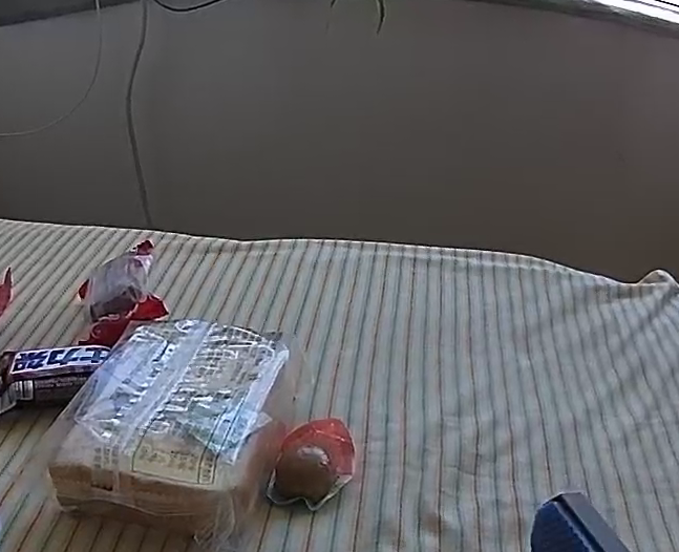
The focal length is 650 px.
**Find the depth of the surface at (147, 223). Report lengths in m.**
0.829m

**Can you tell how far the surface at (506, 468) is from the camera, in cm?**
28.7cm

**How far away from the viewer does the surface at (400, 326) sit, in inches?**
15.1in

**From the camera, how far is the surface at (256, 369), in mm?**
270mm

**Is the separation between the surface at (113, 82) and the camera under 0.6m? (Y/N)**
N

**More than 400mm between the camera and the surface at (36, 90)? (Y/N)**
Y

